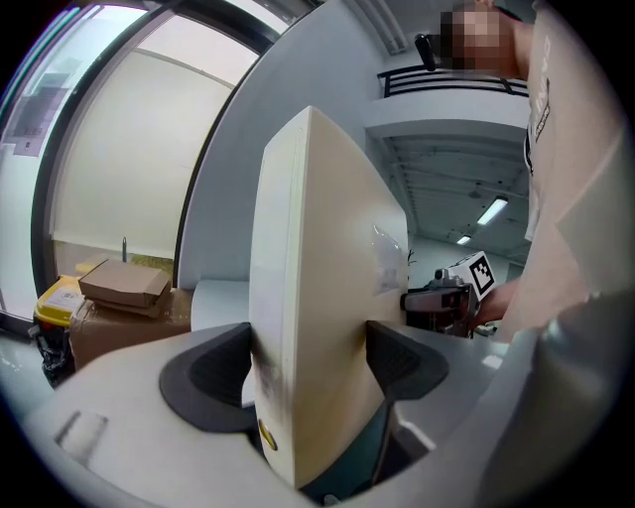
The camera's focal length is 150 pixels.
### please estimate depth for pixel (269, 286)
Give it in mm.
That's 71 mm.

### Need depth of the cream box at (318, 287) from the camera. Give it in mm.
Approximately 67 mm.

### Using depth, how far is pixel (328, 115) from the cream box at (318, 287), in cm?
That's roughly 138.3 cm.

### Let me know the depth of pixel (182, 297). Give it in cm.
I'd estimate 47.2 cm.

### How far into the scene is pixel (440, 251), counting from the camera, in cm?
Estimated at 452.4 cm.

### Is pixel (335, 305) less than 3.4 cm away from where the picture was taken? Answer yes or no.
no

